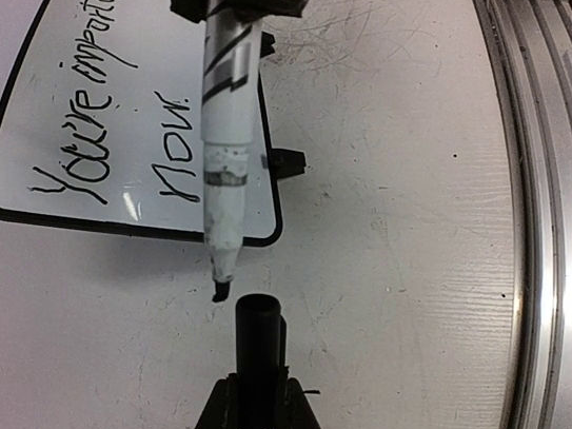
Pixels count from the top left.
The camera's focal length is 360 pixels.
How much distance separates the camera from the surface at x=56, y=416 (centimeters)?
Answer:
~31.1 cm
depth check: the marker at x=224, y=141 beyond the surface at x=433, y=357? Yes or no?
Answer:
No
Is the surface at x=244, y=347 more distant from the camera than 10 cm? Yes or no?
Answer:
No
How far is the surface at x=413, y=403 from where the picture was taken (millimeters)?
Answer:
~216 mm
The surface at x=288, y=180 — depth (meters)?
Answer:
~0.307 m
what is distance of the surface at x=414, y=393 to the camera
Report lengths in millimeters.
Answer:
~218 mm
